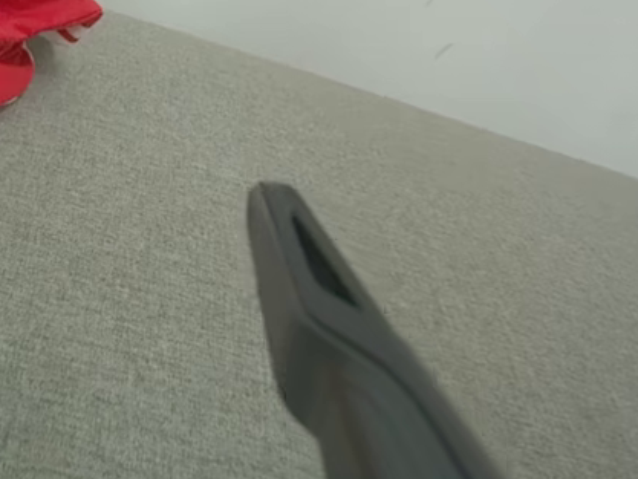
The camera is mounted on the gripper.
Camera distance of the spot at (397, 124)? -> Approximately 44.9 cm.
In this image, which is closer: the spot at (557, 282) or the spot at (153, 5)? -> The spot at (557, 282).
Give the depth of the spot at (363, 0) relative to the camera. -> Approximately 61.6 cm.
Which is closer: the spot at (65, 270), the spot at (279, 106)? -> The spot at (65, 270).
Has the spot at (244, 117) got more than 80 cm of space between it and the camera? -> No.
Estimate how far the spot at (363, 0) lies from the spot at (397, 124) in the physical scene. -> Approximately 20.9 cm.
